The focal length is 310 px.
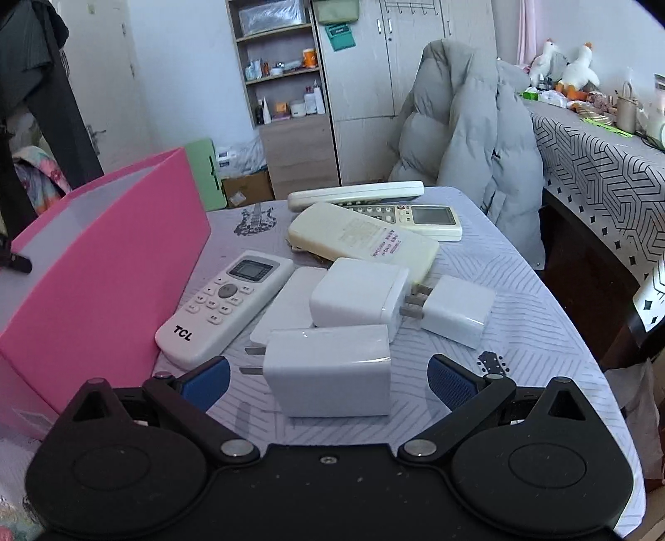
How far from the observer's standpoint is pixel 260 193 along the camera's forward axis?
2.137 meters

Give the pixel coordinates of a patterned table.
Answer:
(603, 167)

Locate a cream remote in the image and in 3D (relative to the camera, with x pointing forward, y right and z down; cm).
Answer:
(362,241), at (24.3, 2.6, -3.7)

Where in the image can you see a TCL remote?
(227, 304)

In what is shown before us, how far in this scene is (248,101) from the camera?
1.656 meters

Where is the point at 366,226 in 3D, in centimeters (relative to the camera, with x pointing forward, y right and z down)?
(25.6, 3.2, -5.3)

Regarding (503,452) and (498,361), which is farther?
(498,361)

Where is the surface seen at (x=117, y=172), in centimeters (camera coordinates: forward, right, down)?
(29.1, -25.5, -14.0)

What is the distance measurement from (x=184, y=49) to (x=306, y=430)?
2475 millimetres

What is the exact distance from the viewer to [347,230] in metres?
0.253

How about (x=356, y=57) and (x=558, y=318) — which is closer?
(x=558, y=318)

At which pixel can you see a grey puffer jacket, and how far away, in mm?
[466,137], 582 mm

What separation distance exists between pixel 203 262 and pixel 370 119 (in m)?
1.764

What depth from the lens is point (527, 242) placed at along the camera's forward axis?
0.742 m

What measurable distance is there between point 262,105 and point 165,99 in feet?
2.732

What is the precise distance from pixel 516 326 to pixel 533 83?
159.1 centimetres

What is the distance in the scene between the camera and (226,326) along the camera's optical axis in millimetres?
204

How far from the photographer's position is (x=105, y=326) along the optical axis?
15.1 centimetres

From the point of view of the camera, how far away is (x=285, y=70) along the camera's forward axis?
1.595 m

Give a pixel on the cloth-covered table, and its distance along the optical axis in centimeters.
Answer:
(520, 333), 17.8 centimeters

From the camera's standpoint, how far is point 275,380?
0.443ft

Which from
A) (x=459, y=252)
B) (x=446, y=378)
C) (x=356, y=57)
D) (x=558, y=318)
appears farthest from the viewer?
(x=356, y=57)
